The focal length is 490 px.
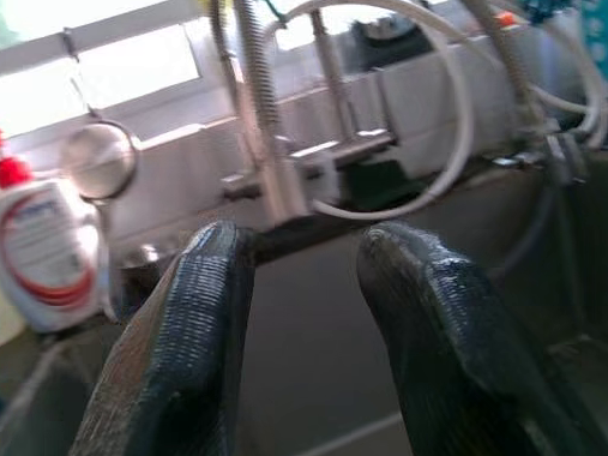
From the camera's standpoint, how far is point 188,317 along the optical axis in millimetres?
64

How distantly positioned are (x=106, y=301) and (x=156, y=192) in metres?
0.119

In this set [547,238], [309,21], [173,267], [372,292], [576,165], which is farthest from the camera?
[547,238]

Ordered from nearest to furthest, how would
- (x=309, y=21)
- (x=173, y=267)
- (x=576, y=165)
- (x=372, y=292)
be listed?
(x=173, y=267), (x=372, y=292), (x=576, y=165), (x=309, y=21)

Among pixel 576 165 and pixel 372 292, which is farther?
pixel 576 165

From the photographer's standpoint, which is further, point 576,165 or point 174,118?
point 174,118

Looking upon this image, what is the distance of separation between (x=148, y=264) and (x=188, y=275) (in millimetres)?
400

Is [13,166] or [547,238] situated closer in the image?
[13,166]

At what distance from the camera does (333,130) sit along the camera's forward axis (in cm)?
48.2

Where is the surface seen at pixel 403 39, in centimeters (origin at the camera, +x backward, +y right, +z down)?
(-54.1, 11.2, -21.4)

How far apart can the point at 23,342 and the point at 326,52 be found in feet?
1.269

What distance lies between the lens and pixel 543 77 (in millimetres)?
515

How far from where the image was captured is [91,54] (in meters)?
0.469

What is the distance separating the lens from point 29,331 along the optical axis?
1.427 ft

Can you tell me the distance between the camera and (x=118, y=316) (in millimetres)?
437

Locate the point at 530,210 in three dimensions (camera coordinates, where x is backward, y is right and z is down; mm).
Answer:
(-509, 235, -18)

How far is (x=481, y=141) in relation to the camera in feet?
1.749

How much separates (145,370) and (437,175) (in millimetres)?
496

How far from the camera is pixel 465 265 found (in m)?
0.075

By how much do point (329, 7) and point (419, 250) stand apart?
16.51 inches

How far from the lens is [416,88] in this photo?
0.522m

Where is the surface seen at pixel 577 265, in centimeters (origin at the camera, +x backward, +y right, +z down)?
(-52.5, 29.0, 4.0)

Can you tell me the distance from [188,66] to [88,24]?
12.5 centimetres
